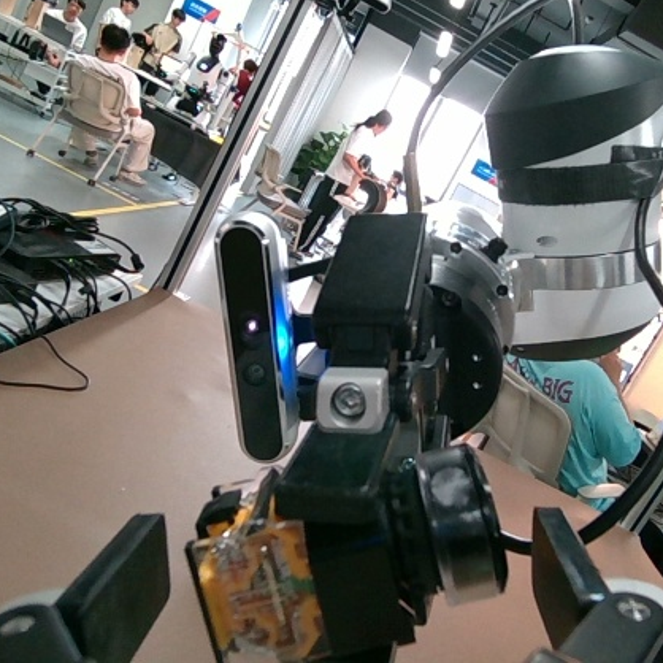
Q1. distance left right from fingers to the switch at 257,586?
A. left by 1.2 in
B. right by 1.2 in
A1. A.

Q2. How far must the end effector move forward until its tips are level with the switch at 257,586?
A. 0.6 in
B. 3.4 in
C. 1.9 in
D. 1.0 in
A2. A.

Q3. Determine the vertical component, in the gripper camera image, of the switch at 257,586's offset from the gripper's pointing line.
A. up by 1.1 in
B. down by 1.1 in
A3. B.

